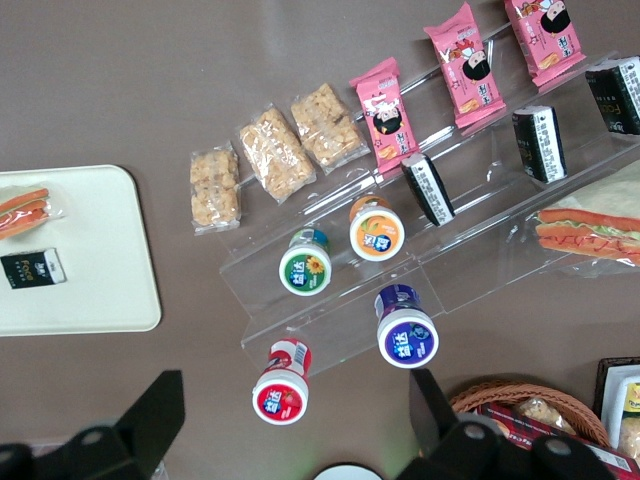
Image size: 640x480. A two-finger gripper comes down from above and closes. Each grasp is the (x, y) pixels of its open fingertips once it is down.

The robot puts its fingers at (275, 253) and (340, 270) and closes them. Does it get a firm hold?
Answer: Yes

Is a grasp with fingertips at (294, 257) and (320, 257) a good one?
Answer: No

